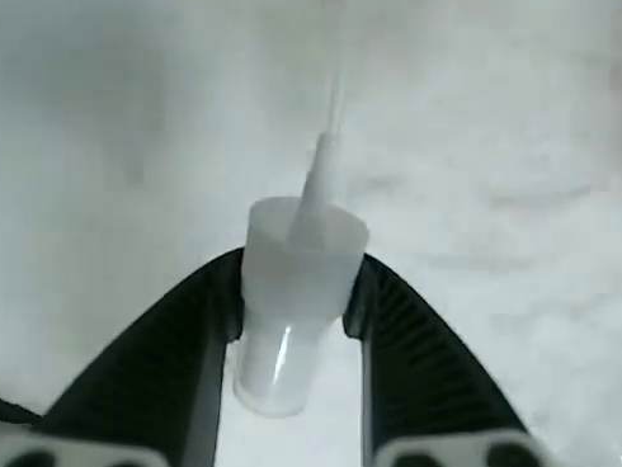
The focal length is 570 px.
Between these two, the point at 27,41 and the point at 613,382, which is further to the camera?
the point at 613,382

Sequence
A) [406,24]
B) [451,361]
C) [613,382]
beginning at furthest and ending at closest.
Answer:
[613,382]
[406,24]
[451,361]

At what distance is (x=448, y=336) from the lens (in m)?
0.106

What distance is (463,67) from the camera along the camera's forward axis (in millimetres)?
158

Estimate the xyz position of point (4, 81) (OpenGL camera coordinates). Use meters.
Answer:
(-0.084, 0.042, -0.157)

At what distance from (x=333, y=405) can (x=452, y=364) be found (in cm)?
10.9

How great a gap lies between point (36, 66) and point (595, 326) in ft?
0.623

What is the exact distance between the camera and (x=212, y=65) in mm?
156

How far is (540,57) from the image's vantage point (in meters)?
0.157

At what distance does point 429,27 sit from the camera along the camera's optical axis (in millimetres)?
154

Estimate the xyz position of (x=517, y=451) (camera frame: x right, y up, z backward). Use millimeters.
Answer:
(28, -30, -80)

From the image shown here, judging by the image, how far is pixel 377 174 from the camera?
0.169 m

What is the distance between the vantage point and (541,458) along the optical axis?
0.079 m

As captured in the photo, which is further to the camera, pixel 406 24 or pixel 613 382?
pixel 613 382

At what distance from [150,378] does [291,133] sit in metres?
0.089

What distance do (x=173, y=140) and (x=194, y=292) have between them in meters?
0.063

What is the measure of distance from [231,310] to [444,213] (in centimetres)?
8.2

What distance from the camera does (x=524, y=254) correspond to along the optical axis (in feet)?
0.592

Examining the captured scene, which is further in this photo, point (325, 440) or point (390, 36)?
point (325, 440)

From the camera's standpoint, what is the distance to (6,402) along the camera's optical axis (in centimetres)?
19.8

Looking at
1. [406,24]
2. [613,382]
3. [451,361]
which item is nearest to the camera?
[451,361]

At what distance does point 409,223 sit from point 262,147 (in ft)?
0.166

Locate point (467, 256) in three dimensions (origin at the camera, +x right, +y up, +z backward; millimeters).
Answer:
(49, -7, -180)
